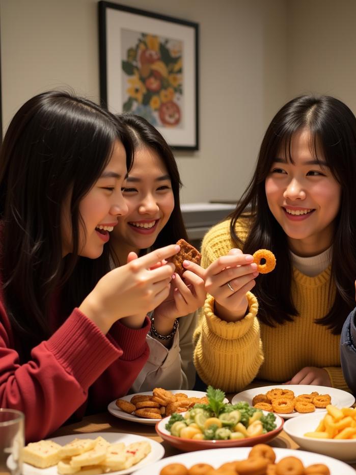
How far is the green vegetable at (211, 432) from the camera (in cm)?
127.1
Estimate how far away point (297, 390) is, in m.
1.723
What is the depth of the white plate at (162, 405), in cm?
156.2
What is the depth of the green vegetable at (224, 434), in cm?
126.5
